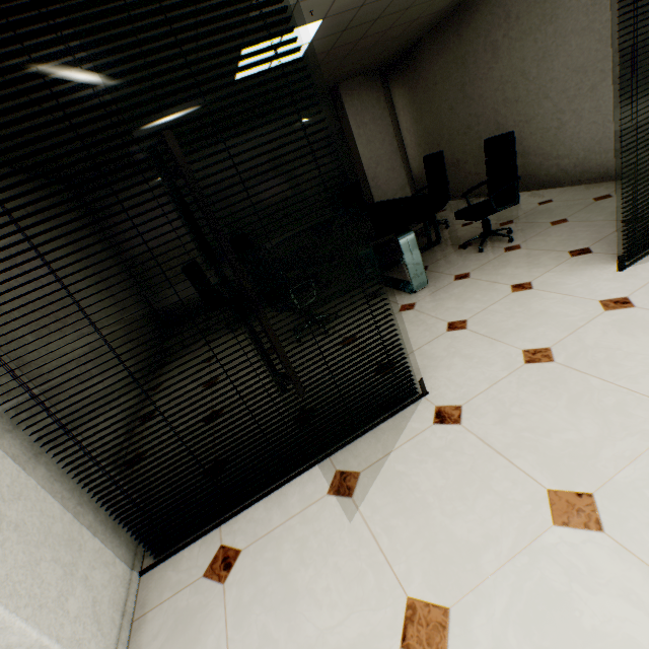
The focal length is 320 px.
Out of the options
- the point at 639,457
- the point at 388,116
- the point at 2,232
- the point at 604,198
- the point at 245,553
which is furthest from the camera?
the point at 388,116

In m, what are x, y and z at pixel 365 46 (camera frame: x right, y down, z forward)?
(0.64, -4.35, 5.07)

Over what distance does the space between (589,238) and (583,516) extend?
3.04m

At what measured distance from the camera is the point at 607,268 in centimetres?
270

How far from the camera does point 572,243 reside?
3311 millimetres

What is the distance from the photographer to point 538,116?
488 cm

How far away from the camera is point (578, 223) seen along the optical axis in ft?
12.1

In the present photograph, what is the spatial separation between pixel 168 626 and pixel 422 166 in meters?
8.53

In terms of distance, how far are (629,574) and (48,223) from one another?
5.81 m

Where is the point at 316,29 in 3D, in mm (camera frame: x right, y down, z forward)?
(-89, -3449, 3799)

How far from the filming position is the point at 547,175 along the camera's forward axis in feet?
17.0

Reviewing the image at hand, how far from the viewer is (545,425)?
1.69 m

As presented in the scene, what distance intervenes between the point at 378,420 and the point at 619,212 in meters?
3.65

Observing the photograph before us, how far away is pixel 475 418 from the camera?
190 cm

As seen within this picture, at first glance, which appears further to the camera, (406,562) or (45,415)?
(45,415)

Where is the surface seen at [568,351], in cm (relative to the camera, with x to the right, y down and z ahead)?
(156, 17, 207)

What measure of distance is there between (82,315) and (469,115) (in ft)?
22.6

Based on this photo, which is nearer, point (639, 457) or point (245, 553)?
point (639, 457)

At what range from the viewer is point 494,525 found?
138 cm

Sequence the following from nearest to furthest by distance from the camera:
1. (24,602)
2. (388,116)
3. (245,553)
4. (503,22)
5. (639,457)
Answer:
(24,602)
(639,457)
(245,553)
(503,22)
(388,116)

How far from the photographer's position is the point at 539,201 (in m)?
4.88

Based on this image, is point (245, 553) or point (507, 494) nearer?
point (507, 494)

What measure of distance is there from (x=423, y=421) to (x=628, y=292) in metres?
1.81
